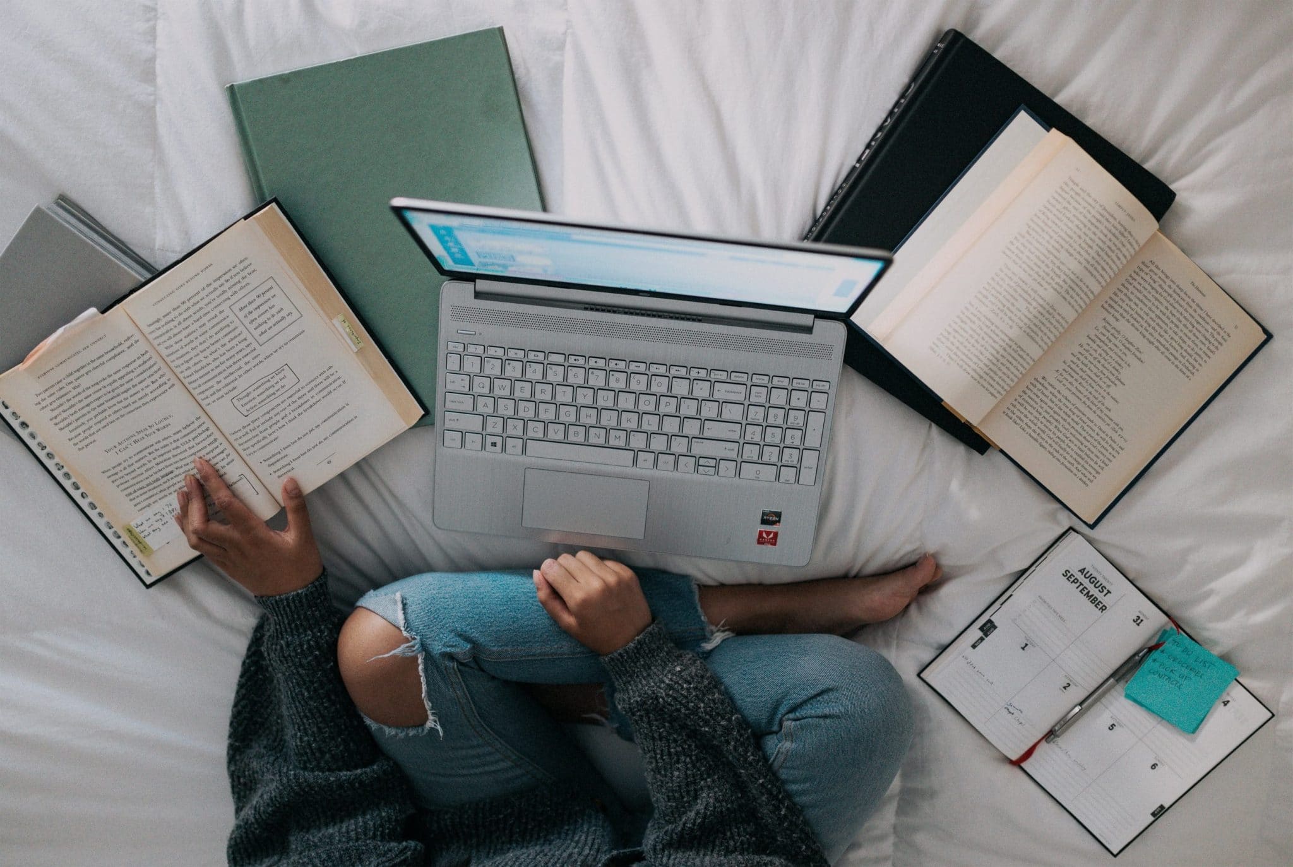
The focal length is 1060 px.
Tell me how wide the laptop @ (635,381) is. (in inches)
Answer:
Best guess: 13.4 inches.
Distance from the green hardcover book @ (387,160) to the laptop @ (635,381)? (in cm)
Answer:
Close to 30.1 centimeters.
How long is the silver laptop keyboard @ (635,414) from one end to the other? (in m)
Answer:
I'd say 0.329 meters.
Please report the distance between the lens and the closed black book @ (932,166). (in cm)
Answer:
The camera is 94.9 centimeters from the closed black book @ (932,166).
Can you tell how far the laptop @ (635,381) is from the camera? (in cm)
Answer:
Close to 91.7 centimeters.
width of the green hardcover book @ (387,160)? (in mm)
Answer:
Close to 261 millimeters.
